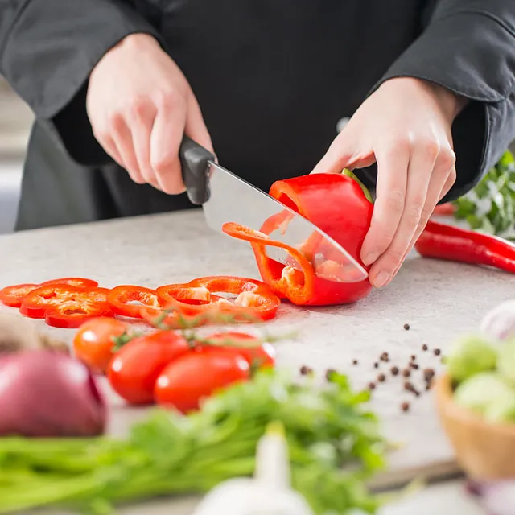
**Determine whether the green vegetable in bowl @ <470, 357> is narrower than 4.3 cm.**
Yep

**Determine whether the knife is narrower than 6 cm.**
Yep

**Determine whether the red bell pepper @ <330, 217> is narrower than 14 cm.**
Yep

